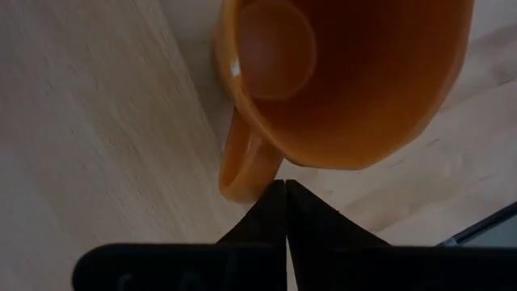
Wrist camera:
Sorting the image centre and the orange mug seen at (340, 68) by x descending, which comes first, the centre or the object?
the object

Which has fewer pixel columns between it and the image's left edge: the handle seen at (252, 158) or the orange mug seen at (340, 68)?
the handle

